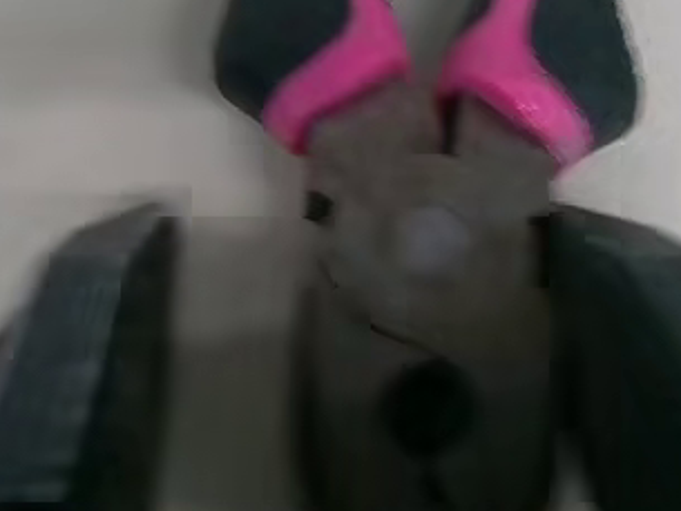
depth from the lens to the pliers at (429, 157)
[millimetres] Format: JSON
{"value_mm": 88}
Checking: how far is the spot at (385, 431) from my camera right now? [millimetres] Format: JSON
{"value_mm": 79}
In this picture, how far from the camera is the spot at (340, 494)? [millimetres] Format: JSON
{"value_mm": 79}
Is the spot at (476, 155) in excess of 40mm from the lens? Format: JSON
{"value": true}
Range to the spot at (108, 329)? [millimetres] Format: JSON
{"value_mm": 68}
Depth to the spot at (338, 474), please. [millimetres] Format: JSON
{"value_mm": 79}
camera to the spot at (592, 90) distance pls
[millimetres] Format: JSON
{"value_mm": 94}
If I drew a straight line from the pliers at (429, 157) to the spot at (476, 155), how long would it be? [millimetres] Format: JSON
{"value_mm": 5}
